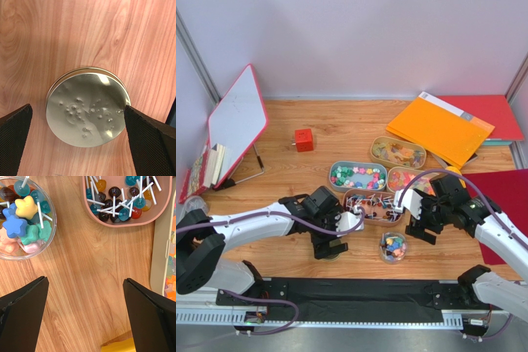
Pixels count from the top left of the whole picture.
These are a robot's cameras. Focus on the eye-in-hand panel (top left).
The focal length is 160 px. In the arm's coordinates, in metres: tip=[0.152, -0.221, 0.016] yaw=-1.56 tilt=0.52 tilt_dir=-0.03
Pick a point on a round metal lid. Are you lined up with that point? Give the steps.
Round metal lid: pixel (88, 109)
Going straight down, the gripper lands at: (77, 109)
Gap right in the image: about 0.009 m
Gap up in the image: about 0.000 m
Image right, in the arm's axes = (cos(yaw), sin(yaw)) = (cos(-1.56), sin(-1.56)) = (0.011, -1.000)
Image up, in the arm's axes = (-sin(yaw), cos(yaw)) = (1.000, 0.011)
Move = gap right * image right + gap up * image up = 0.009 * (0.011, -1.000) + 0.000 * (1.000, 0.011) = (0.000, -0.009) m
Target = tip + move = (0.152, -0.221) + (0.000, -0.009) = (0.152, -0.230) m
Distance to move = sqrt(0.000^2 + (-0.009)^2) = 0.009 m
Lined up (within 0.02 m)? 0.009 < 0.02, so yes
